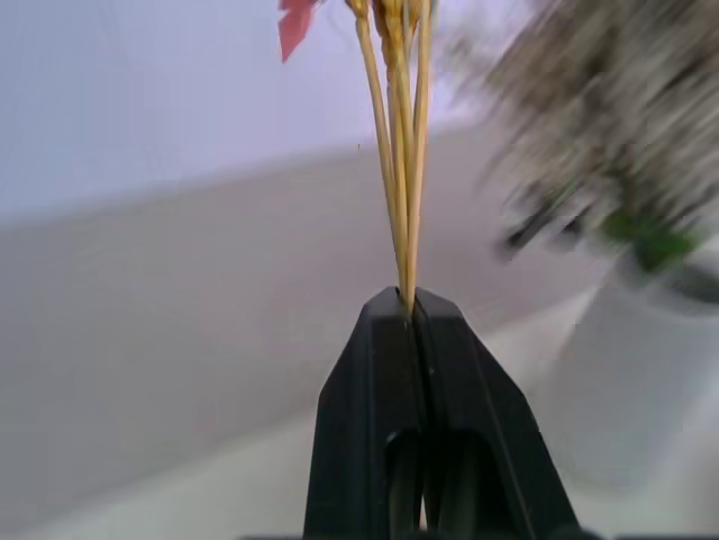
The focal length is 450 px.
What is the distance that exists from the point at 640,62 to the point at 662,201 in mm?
58

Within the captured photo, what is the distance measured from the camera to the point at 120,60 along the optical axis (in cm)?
46.4

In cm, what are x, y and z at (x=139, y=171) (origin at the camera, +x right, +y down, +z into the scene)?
(-26.6, -12.0, 53.3)

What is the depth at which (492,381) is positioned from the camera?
2.66 inches

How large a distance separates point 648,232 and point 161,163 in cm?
52.1

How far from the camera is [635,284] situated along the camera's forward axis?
0.203m

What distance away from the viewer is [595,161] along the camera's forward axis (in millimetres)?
165

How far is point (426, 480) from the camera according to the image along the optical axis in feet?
0.216

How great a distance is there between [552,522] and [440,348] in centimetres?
2.7

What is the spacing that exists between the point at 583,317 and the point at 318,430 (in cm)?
21.5

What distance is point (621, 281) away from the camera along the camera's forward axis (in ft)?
0.679

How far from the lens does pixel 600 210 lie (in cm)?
18.2

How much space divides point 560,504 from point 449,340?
27mm

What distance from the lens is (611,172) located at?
0.165m

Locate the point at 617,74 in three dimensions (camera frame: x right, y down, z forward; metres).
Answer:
(0.083, -0.063, 0.141)

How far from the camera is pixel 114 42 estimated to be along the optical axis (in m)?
0.453

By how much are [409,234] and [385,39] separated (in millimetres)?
39

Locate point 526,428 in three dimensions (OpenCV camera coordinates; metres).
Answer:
(0.024, 0.023, 0.063)
